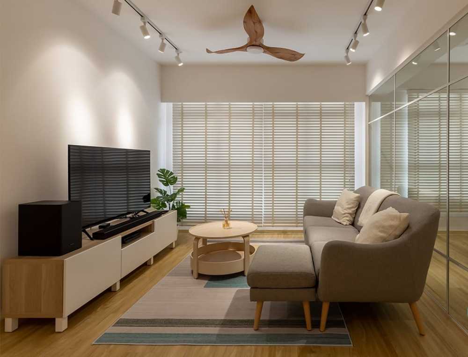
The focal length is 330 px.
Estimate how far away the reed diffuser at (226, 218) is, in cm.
379.5
